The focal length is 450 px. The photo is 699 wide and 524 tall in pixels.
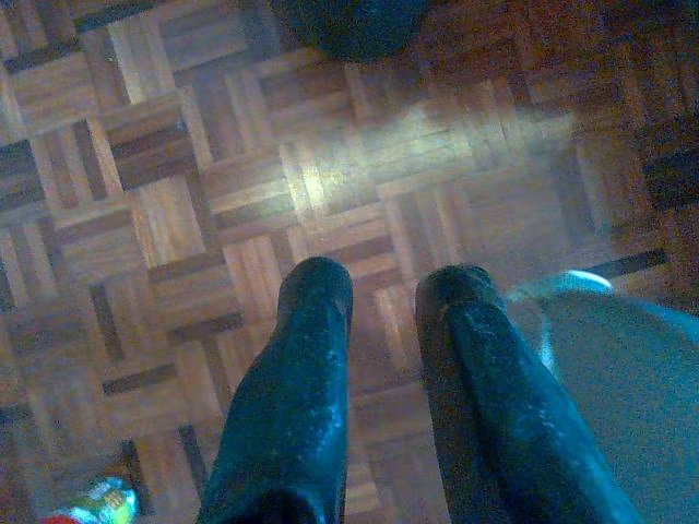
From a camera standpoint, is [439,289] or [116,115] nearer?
[439,289]

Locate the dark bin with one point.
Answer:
(351, 25)

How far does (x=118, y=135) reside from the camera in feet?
2.291

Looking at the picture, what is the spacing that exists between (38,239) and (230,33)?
460 mm

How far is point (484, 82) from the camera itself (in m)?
0.652

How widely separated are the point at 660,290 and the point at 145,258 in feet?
2.647

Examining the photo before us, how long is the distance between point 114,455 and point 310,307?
2.689 feet

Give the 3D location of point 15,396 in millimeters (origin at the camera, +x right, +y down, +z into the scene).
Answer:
(-562, 226, 737)

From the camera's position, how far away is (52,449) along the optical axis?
0.737 m

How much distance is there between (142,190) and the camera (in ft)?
2.302

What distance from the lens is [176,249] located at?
27.69 inches

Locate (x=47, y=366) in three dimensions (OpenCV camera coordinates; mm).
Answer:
(-504, 173, 729)

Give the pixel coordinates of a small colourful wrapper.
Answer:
[93, 504]

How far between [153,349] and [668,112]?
87.8 cm

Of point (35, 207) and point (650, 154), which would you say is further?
point (35, 207)

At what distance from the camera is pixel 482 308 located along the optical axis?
75mm

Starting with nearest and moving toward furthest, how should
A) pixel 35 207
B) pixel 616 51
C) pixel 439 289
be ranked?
pixel 439 289, pixel 616 51, pixel 35 207

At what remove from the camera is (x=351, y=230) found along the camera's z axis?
685mm

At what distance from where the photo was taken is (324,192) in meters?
0.681
